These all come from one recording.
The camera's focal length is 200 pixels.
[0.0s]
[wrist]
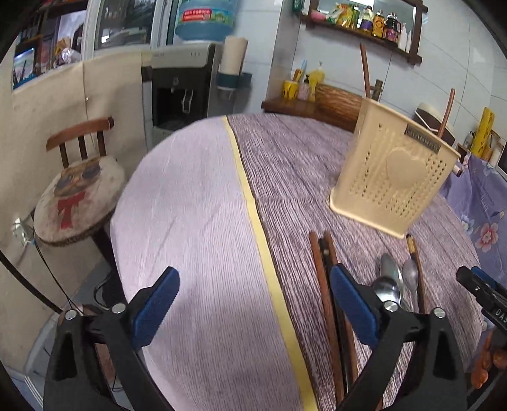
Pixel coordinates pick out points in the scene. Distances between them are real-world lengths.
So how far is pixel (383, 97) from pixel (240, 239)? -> 50.3 inches
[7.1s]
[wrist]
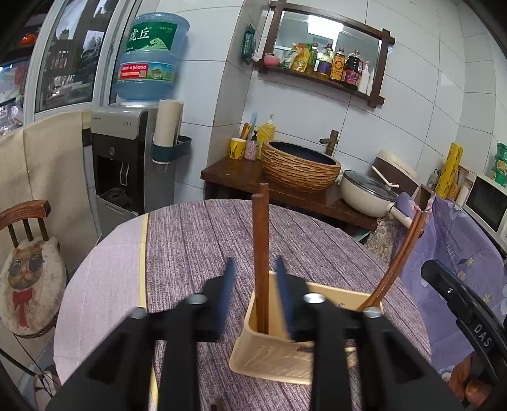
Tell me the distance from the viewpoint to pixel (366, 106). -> 35.7 inches
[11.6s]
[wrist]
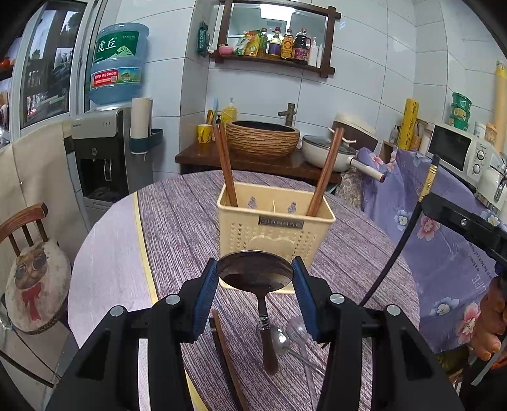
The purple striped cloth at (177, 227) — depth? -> 16.1 inches
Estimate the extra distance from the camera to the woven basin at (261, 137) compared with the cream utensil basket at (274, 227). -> 23.6 inches
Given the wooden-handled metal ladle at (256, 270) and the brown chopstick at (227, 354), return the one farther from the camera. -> the brown chopstick
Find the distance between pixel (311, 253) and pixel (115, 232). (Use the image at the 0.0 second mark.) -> 8.5 inches
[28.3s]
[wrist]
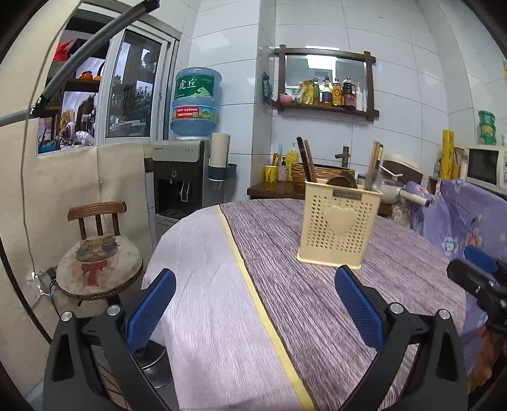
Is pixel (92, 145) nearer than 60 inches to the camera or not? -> yep
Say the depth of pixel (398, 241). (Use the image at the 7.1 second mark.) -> 26.3 inches
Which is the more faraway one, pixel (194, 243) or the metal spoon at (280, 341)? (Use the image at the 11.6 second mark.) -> pixel (194, 243)
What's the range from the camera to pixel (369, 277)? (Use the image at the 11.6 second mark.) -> 13.3 inches
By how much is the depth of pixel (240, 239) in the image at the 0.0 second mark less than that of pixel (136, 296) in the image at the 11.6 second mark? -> 1.9 inches
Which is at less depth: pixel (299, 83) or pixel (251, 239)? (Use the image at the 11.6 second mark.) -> pixel (251, 239)
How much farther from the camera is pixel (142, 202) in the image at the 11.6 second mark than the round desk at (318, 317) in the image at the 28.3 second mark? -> 9.7 inches
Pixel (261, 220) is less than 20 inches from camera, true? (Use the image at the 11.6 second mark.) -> yep
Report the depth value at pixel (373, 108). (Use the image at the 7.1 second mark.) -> 35.3 inches
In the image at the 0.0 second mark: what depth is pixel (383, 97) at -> 34.8 inches
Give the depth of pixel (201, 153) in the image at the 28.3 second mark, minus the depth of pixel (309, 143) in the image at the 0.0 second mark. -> 17.1 inches
